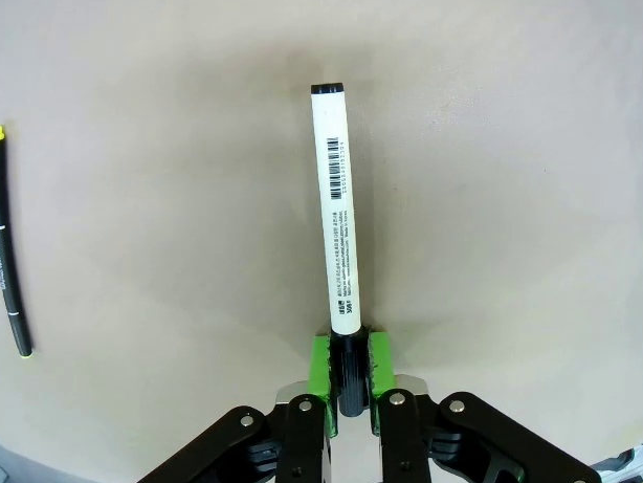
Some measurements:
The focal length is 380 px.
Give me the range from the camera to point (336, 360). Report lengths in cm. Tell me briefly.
Looks like 14.4 cm.

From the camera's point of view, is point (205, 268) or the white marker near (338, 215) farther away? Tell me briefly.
Point (205, 268) is more distant.

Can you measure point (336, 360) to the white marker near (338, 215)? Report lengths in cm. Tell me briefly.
6.1 cm

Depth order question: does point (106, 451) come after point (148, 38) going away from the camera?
Yes

